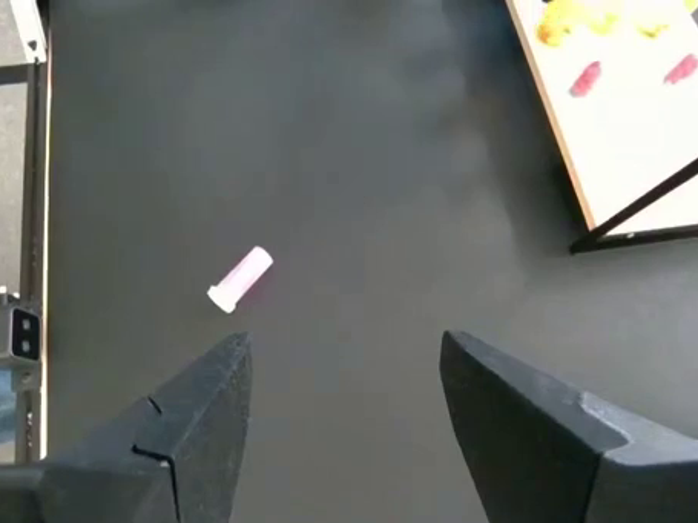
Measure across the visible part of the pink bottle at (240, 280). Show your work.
Physical size ≈ 6.6 cm
Endpoints: (217, 304), (268, 253)
Apparent size = √((268 - 217)² + (304 - 253)²) = 72 px
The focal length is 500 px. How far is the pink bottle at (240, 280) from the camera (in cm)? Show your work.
Depth = focal length · physical size / apparent size = 500 · 6.6 / 72 = 45.8 cm
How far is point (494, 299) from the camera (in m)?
0.478
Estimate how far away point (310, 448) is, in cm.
42.5
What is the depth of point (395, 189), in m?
0.511
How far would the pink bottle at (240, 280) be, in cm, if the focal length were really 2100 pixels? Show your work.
Depth = focal length · physical size / apparent size = 2100 · 6.6 / 72 = 192.5 cm
